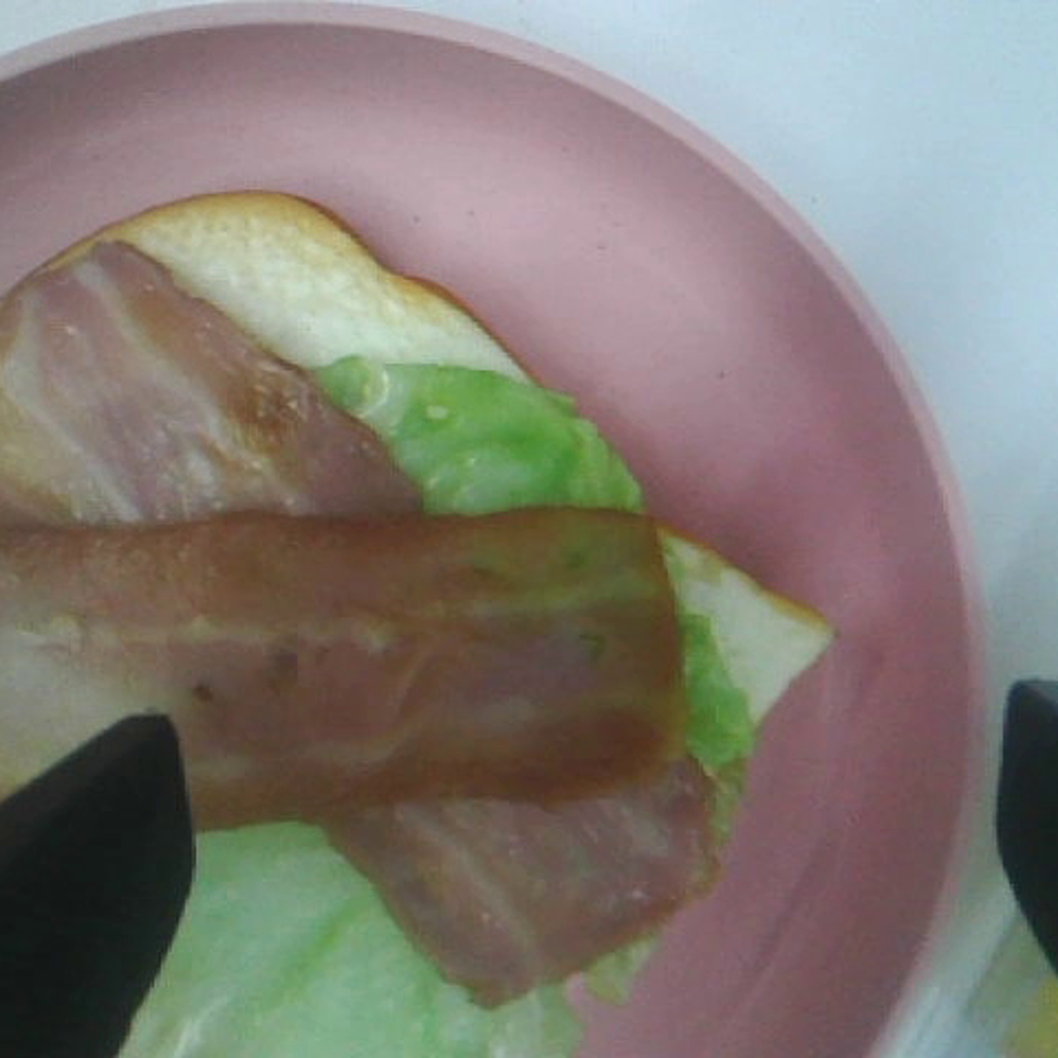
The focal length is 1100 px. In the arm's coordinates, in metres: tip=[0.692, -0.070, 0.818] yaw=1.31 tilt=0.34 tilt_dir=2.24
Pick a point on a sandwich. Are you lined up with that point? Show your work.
Sandwich: pixel (214, 424)
Spot straight below the gripper: (507, 664)
Gap right in the image ~ -0.042 m
Gap up in the image ~ 0.036 m
Image right, in the arm's axes = (cos(yaw), sin(yaw)) = (cos(1.31), sin(1.31)) = (0.258, 0.966)
Image up, in the arm's axes = (-sin(yaw), cos(yaw)) = (-0.966, 0.258)
Move = gap right * image right + gap up * image up = -0.042 * (0.258, 0.966) + 0.036 * (-0.966, 0.258) = (-0.046, -0.031) m
Goal = tip + move = (0.692, -0.070) + (-0.046, -0.031) = (0.646, -0.101) m
Length of the move = sqrt((-0.046)**2 + (-0.031)**2) = 0.055 m
Lined up (within 0.02 m)? 0.055 >= 0.02, so no
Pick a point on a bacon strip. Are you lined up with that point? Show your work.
Bacon strip: pixel (338, 662)
Spot straight below the gripper: (507, 664)
Gap right in the image ~ -0.025 m
Gap up in the image ~ 0.003 m
Image right, in the arm's axes = (cos(yaw), sin(yaw)) = (cos(1.31), sin(1.31)) = (0.258, 0.966)
Image up, in the arm's axes = (-sin(yaw), cos(yaw)) = (-0.966, 0.258)
Move = gap right * image right + gap up * image up = -0.025 * (0.258, 0.966) + 0.003 * (-0.966, 0.258) = (-0.009, -0.023) m
Goal = tip + move = (0.692, -0.070) + (-0.009, -0.023) = (0.683, -0.093) m
Length of the move = sqrt((-0.009)**2 + (-0.023)**2) = 0.025 m
Lined up (within 0.02 m)? 0.025 >= 0.02, so no
